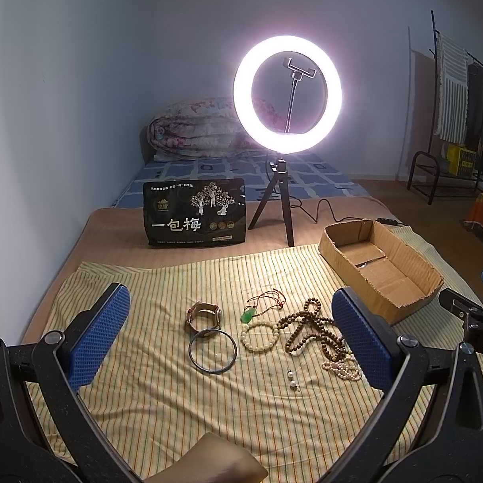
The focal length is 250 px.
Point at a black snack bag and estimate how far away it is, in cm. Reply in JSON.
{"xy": [194, 212], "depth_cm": 55.6}
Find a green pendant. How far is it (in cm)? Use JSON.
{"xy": [248, 316], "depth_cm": 38.7}
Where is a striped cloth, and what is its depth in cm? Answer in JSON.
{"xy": [164, 404], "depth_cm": 24.8}
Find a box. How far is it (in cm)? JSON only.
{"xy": [408, 263], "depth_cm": 42.9}
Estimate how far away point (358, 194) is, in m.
0.874
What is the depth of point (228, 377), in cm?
29.0
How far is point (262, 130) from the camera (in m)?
0.479
